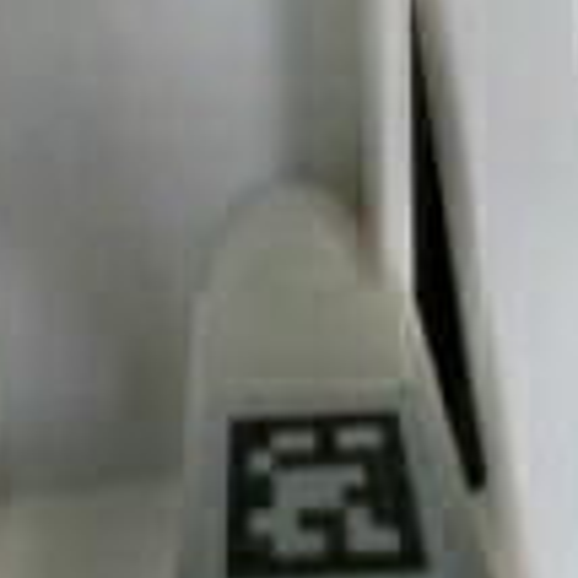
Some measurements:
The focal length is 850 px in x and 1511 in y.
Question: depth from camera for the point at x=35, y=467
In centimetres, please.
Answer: 15.7 centimetres.

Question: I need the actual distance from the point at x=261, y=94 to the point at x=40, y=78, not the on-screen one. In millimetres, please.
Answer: 37 millimetres.

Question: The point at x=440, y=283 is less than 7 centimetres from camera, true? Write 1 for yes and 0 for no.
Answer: 0

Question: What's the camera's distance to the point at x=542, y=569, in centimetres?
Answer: 14.4 centimetres.

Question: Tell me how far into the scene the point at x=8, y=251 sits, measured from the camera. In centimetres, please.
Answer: 14.8 centimetres.

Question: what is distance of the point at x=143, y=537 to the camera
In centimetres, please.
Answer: 15.0 centimetres.

